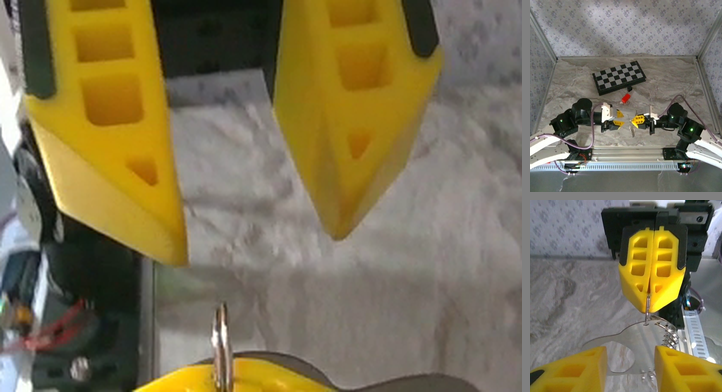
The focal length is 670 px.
depth of point <441, 332> relative to point <304, 26>, how much more
Reply in plain English.

With point <304, 26> set to zero depth, point <441, 332> sits at 13.8 in.

i need the depth for point <273, 52>
Reply in plain English.

The camera sees point <273, 52> at a depth of 6.7 in.

Say the depth of point <510, 222>. Reply in plain English.

The distance between the lens and point <510, 222> is 22.6 in.

what is distance of point <104, 119> to the camera
Reply in plain English.

The camera is separated from point <104, 119> by 5.0 in.

Need the closer of point <213, 131> and point <283, 245> to the camera. Reply in plain English.

Between point <213, 131> and point <283, 245>, the one closer to the camera is point <283, 245>.

Give an estimate of the distance between point <441, 332> and point <304, 26>. Reply in plain English.

The 3D distance between point <441, 332> and point <304, 26> comes to 15.4 in.

I want to know how far point <283, 245> is from point <510, 222>. Reply in plain English.

The distance from point <283, 245> to point <510, 222> is 7.5 in.

